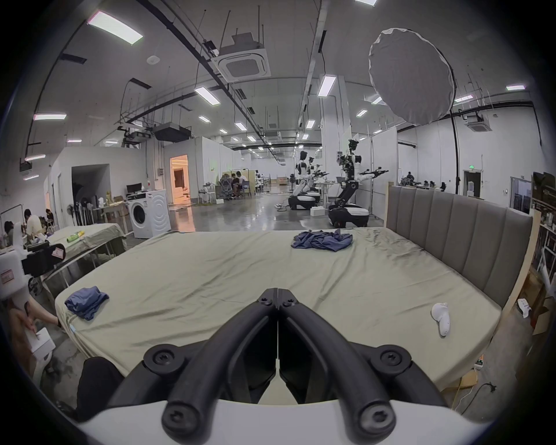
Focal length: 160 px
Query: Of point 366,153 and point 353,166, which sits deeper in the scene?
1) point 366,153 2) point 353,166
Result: 1) point 366,153
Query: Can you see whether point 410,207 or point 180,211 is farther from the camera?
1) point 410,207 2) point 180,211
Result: 2) point 180,211
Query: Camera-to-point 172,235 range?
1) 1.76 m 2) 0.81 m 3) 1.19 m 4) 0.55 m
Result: 3) 1.19 m
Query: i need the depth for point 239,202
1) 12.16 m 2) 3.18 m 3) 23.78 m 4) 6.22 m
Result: 4) 6.22 m
